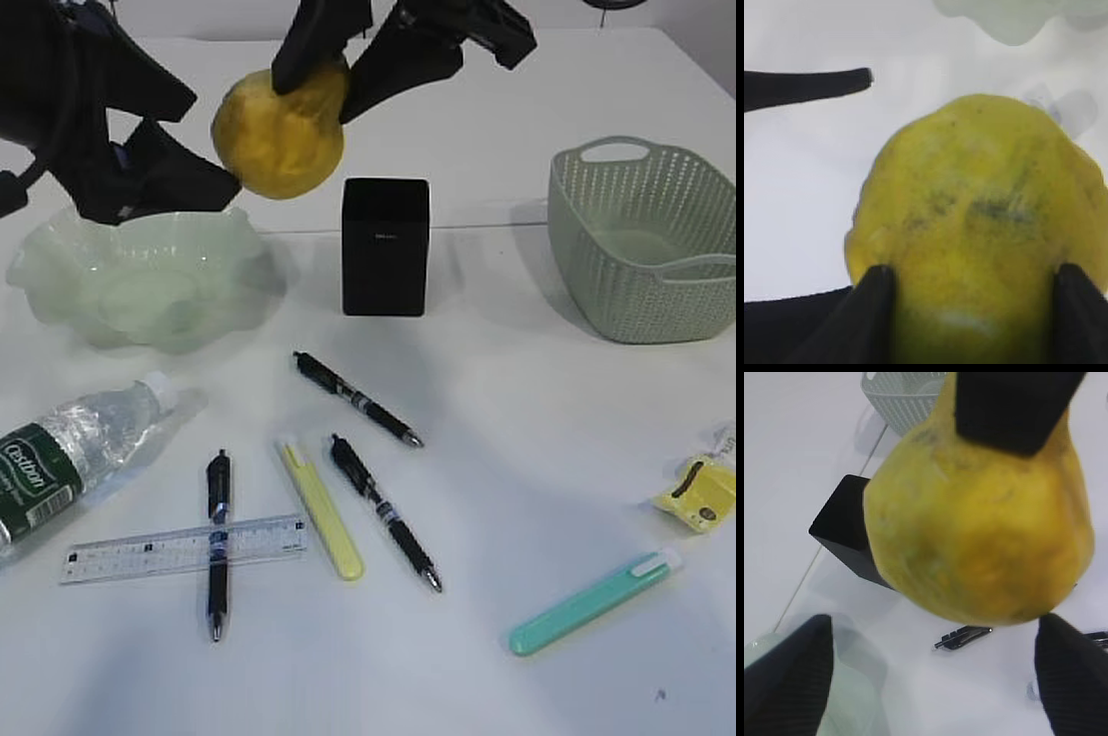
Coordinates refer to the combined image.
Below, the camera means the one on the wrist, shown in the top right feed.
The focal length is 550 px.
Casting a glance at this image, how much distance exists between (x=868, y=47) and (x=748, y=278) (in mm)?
298

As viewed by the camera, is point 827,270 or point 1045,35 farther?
point 827,270

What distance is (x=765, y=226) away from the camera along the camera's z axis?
2.070 feet

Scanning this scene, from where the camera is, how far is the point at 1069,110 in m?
0.405

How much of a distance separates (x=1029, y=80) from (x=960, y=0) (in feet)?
0.265

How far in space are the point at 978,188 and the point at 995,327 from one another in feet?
0.094

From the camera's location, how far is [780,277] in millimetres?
611

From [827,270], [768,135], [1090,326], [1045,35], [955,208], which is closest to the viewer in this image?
[1090,326]

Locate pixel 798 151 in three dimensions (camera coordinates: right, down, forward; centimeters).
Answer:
(-13.4, -3.3, 60.1)

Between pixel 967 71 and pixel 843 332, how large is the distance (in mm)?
396

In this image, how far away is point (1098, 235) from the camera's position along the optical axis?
0.128 meters

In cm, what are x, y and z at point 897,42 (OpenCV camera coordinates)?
(-2.6, -13.1, 51.8)

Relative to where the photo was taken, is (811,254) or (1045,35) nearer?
(1045,35)

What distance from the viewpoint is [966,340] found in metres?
0.097

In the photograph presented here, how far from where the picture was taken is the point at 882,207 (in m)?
0.124

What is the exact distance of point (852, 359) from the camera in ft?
0.273

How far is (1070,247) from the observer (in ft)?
0.382
